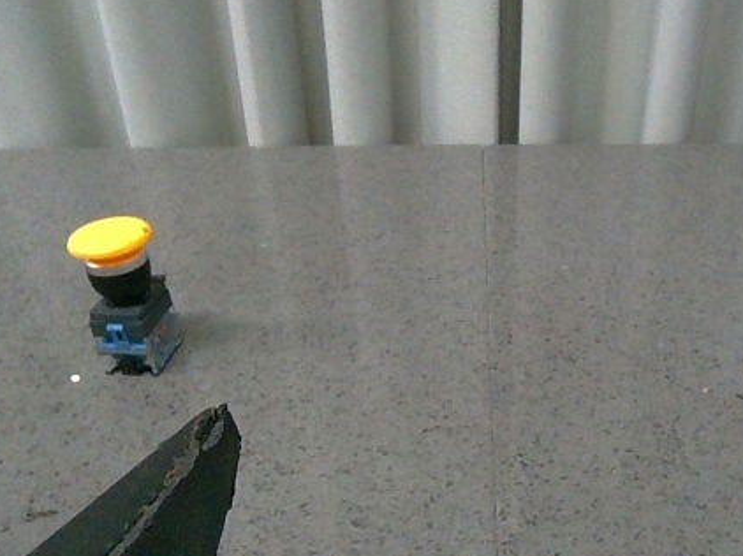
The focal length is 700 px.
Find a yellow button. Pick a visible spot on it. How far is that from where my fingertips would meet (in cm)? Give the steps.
Where the fingertips would meet: at (498, 424), depth ≈ 10.0 cm
Yellow button: at (108, 240), depth ≈ 33.2 cm
Ahead = object depth − fingertip depth = 33.2 − 10.0 = 23.2 cm
Right of the fingertips ≈ -16.7 cm
Down from the fingertips ≈ -3.5 cm
Distance = √(ahead² + right² + down²) = √(23.2² + (-16.7)² + (-3.5)²) = 28.8 cm
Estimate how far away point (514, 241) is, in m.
0.488
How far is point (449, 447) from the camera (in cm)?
31.8
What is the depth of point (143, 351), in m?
0.352
